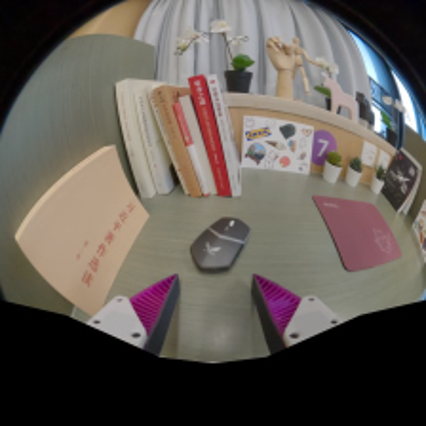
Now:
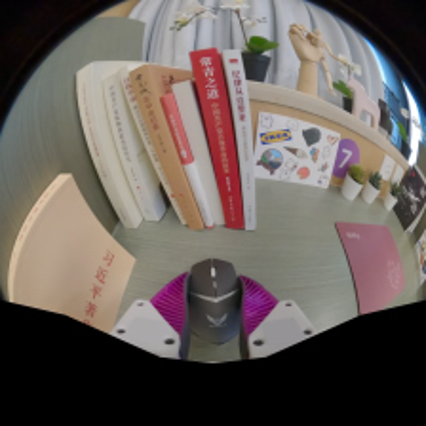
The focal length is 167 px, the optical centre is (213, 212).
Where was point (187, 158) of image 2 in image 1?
[188, 142]
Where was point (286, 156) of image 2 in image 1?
[268, 149]
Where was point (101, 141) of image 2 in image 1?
[133, 131]
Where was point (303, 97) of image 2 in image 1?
[277, 101]
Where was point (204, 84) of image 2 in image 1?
[197, 96]
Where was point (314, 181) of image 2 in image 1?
[295, 168]
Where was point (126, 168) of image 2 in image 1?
[148, 151]
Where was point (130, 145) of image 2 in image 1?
[152, 135]
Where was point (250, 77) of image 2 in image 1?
[234, 89]
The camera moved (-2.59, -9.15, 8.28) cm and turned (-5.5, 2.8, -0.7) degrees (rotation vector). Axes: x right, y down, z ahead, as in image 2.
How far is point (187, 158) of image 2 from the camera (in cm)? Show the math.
Same point in image 1: (188, 142)
Lens distortion: too large to triangulate
Depth by eye ≈ 17.8 cm
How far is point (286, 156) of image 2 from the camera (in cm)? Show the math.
Same point in image 1: (268, 149)
Lens distortion: too large to triangulate
Depth by eye ≈ 32.8 cm
